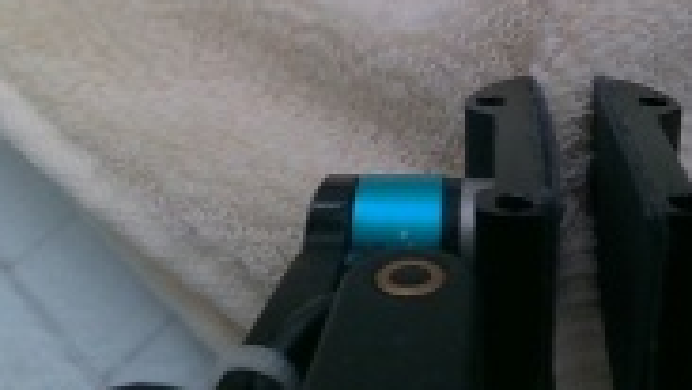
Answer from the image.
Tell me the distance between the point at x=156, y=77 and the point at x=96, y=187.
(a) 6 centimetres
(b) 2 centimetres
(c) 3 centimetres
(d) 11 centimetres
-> (b) 2 centimetres
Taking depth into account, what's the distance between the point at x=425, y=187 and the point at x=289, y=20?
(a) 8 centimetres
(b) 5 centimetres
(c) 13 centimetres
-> (b) 5 centimetres
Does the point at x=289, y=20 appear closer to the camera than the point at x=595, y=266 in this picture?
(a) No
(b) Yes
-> (a) No
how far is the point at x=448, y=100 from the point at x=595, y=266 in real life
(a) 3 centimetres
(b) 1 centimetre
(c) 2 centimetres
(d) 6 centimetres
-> (a) 3 centimetres
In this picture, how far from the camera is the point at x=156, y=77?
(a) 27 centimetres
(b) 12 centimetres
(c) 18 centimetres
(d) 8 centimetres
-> (b) 12 centimetres
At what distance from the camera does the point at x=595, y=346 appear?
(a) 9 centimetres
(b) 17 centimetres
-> (a) 9 centimetres
